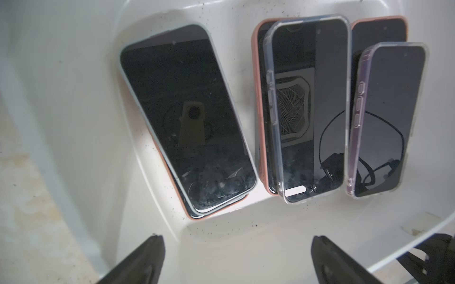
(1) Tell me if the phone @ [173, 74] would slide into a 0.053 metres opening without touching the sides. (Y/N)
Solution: N
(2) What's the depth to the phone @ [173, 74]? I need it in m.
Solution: 0.122 metres
